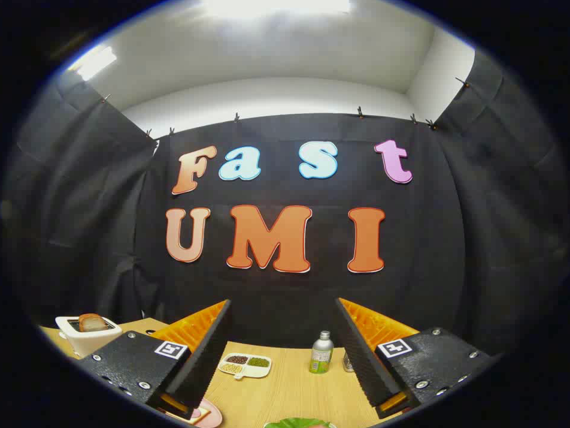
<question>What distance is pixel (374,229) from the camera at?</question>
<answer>Measured from the camera, pixel (374,229) is 30.9 inches away.</answer>
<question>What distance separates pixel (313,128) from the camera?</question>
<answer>From where the picture was taken, pixel (313,128) is about 42.0 inches away.</answer>
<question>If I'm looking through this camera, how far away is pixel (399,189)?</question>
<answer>The depth at pixel (399,189) is 33.2 inches.</answer>
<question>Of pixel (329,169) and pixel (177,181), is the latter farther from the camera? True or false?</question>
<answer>True</answer>
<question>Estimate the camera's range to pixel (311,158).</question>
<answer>Pixel (311,158) lies at roughly 38.0 inches from the camera.</answer>
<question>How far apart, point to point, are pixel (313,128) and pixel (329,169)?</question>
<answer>Pixel (313,128) and pixel (329,169) sit about 14.4 inches from each other.</answer>
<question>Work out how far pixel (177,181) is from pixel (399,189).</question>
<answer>Taking depth into account, pixel (177,181) and pixel (399,189) are 49.3 inches apart.</answer>
